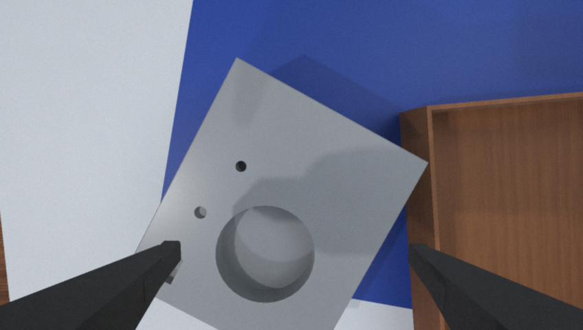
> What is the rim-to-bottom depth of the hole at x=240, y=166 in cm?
1cm
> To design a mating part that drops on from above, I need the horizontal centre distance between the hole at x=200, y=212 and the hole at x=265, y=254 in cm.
4cm
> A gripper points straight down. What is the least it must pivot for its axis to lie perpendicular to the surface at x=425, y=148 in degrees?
90°
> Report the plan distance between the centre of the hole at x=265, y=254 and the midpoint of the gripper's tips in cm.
2cm
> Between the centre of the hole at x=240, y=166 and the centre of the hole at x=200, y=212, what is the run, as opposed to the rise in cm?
3cm
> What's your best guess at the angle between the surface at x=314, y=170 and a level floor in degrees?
0°
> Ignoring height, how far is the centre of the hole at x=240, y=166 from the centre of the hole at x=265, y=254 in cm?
4cm
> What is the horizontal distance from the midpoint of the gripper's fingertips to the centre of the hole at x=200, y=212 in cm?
4cm
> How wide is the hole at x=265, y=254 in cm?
5cm
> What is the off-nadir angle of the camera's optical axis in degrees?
4°
